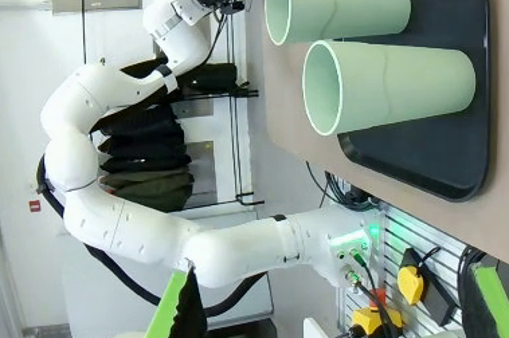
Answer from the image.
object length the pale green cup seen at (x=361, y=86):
173 mm
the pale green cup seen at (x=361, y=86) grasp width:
70 mm
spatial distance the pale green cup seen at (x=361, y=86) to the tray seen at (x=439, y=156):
182 mm
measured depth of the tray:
548 mm
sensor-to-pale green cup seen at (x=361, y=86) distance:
411 mm
